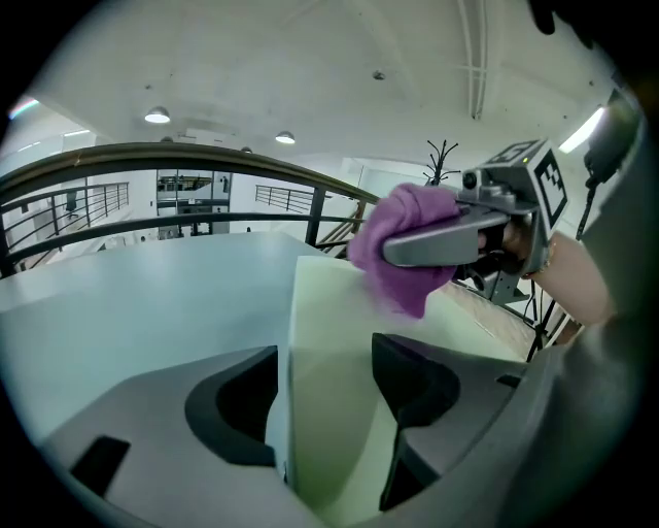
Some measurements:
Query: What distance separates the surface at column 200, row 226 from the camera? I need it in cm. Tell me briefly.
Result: 510.4 cm, roughly.
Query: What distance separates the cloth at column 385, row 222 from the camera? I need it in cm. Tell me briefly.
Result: 12.4 cm, roughly.
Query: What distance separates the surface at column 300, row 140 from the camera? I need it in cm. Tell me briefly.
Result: 383.0 cm, roughly.
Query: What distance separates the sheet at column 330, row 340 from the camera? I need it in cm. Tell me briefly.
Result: 10.8 cm, roughly.
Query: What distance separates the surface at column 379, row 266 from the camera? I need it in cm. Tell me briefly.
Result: 13.4 cm, roughly.
